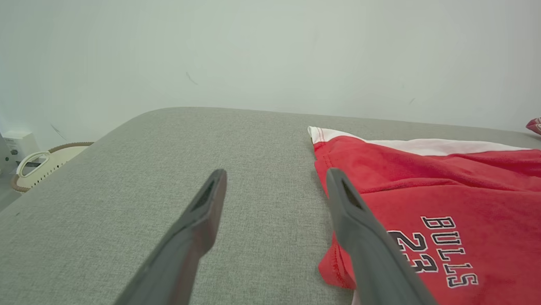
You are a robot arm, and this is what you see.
| Euclidean distance the point at (107, 279) to the shorts seen at (459, 216) | 282 mm |
| estimated 3D distance, the point at (37, 248) to the point at (69, 43) | 610 mm |
| the point at (62, 190) depth estimate | 277 mm |
| the shorts seen at (459, 216) depth from viewpoint | 202 mm |
| distance camera to the point at (37, 248) | 210 mm |
| how much farther the point at (8, 229) is than the point at (107, 279) | 42 mm |
| the point at (69, 43) distance to camera | 607 mm |
